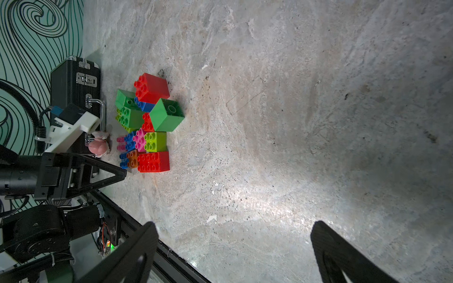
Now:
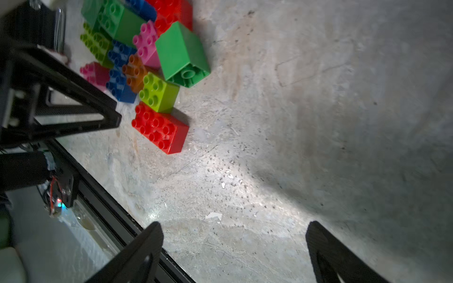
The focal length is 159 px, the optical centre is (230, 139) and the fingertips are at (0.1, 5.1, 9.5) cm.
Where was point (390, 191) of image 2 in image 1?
[307, 163]
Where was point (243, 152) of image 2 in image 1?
[220, 164]
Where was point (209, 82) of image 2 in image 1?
[192, 124]
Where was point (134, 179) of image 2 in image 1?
[157, 207]
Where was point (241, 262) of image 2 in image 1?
[235, 250]
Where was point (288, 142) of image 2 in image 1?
[243, 149]
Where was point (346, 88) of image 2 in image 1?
[265, 105]
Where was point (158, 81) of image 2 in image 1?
[152, 133]
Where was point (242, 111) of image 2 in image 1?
[214, 137]
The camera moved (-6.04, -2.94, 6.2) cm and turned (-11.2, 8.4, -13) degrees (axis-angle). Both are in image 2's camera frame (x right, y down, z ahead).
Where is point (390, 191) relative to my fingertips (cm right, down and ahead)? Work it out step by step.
Same point in image 1: (307, 163)
Lens distortion: small
With the camera's turn undone = (307, 163) rotated by (11.2, -8.4, 13) degrees = (276, 144)
Disparity in x = 276 - 390 = -114 px
Pixels from centre = 276 - 230 = 46 px
Depth = (focal length × move right - pixels from centre × move ahead) / disparity = (159 × (-6.04) - 46 × 6.2) / (-114) = (-960.36 - 285.2) / (-114) = -1245.56 / (-114) = 10.9 cm
Right of the camera ≈ 11.0 cm
Down from the camera ≈ 3.3 cm
Offset = (right, down, depth) - fingertips = (11.0, 3.3, 10.9) - (0.1, 5.1, 9.5) = (10.9, -1.8, 1.4) cm
Between the fingers? no
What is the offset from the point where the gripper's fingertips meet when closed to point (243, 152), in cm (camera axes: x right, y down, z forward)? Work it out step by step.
Same point in image 1: (220, 164)
Lens distortion: small
With the camera's turn undone = (220, 164) rotated by (11.2, -8.4, 13) degrees = (195, 128)
Disparity in x = 195 - 243 = -48 px
Pixels from centre = 195 - 230 = -35 px
Depth = (focal length × move right - pixels from centre × move ahead) / disparity = (159 × (-6.04) - (-35) × 6.2) / (-48) = (-960.36 - (-217)) / (-48) = -743.36 / (-48) = 15.5 cm
Right of the camera = (x - centre x) × depth / focal length = (243 - 230) × 15.5 / 159 = 1.3 cm
Down from the camera = (y - centre y) × depth / focal length = (152 - 139) × 15.5 / 159 = 1.3 cm
Offset = (right, down, depth) - fingertips = (1.3, 1.3, 15.5) - (0.1, 5.1, 9.5) = (1.2, -3.8, 6.0) cm
Between the fingers? no
